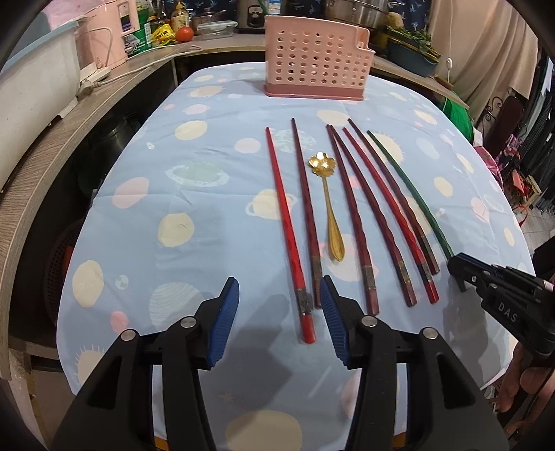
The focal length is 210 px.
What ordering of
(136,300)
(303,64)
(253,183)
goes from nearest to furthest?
(136,300), (253,183), (303,64)

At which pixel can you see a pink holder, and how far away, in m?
(314, 68), 0.272 m

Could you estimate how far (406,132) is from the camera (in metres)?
0.281

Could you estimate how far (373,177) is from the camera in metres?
0.218

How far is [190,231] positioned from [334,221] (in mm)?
124

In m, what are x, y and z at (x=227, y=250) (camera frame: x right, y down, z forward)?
(-0.040, 0.020, 0.164)

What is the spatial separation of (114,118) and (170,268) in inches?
19.27

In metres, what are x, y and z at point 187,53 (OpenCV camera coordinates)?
(-0.208, -0.396, 0.339)

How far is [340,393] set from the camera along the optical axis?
109mm

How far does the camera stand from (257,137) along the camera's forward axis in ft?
0.797

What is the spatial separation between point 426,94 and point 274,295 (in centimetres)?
95.4

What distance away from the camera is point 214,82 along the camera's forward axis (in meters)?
0.354

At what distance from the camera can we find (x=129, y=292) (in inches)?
5.39

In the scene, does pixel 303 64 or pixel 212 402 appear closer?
pixel 212 402

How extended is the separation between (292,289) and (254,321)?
3.6 cm

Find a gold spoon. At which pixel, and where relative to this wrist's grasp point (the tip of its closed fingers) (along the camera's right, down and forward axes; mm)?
[330, 204], offset (48, -53, 63)

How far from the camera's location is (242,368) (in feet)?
0.387

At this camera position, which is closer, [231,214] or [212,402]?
[212,402]

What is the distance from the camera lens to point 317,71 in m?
0.277

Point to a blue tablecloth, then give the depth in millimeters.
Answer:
(194,221), 176 millimeters
